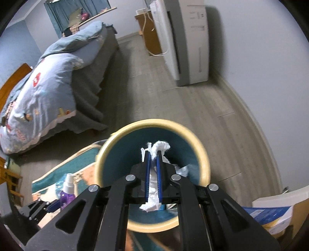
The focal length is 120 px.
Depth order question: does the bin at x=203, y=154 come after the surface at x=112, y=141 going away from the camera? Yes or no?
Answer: No
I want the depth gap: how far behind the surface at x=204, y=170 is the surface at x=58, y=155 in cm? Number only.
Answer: 46.6
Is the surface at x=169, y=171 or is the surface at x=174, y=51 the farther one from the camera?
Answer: surface at x=174, y=51
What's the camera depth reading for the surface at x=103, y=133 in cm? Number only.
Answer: 66.9
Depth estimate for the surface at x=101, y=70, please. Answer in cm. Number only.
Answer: 81.5
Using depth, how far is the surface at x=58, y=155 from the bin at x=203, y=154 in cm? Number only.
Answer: 93.8
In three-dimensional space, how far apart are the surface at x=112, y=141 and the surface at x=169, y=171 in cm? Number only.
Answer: 23.4
